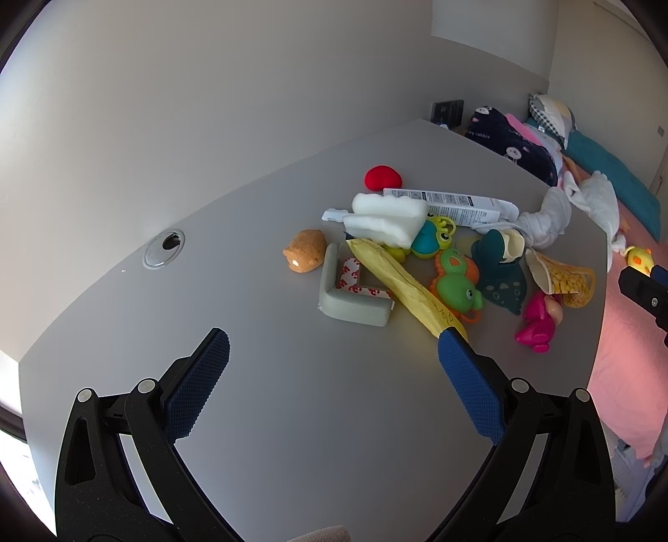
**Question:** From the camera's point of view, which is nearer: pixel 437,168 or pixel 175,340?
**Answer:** Pixel 175,340.

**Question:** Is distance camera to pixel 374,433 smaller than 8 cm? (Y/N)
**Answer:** N.

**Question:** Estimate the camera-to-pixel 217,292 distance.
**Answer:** About 23.4 cm.

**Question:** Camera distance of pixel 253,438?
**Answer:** About 15.2 cm.

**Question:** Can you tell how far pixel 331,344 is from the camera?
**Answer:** About 20.1 cm.

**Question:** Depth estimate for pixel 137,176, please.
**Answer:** About 22.7 cm.

